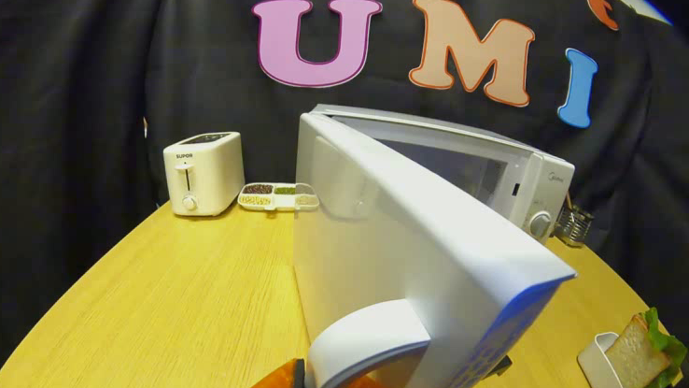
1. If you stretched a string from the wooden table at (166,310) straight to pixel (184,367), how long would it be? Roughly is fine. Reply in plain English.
Roughly 0.10 m.
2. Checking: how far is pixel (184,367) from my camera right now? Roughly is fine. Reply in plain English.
Looks like 0.22 m.
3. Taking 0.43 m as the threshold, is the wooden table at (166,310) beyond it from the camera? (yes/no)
No
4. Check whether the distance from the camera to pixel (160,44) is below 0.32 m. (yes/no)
No
